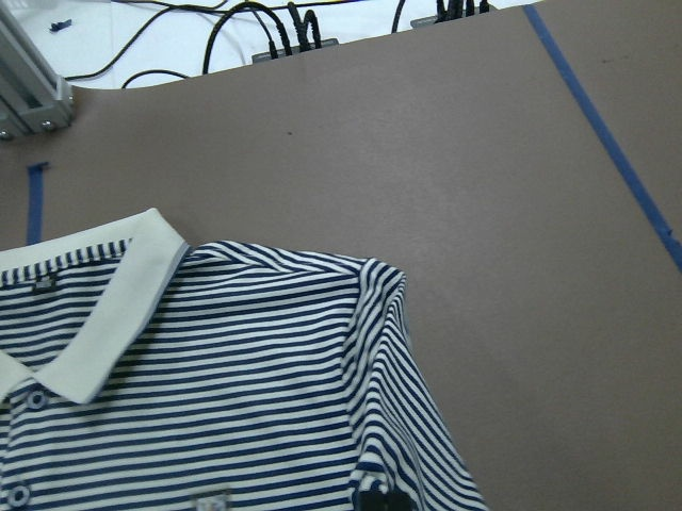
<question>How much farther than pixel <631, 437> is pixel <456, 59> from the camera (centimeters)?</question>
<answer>~12.9 centimetres</answer>
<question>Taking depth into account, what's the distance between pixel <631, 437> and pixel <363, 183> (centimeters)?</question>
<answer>~21.5 centimetres</answer>
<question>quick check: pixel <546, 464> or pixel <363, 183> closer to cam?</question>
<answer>Pixel <546, 464></answer>
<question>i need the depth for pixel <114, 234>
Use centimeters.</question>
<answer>~32.8 centimetres</answer>
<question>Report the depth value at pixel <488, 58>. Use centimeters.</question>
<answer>~38.5 centimetres</answer>
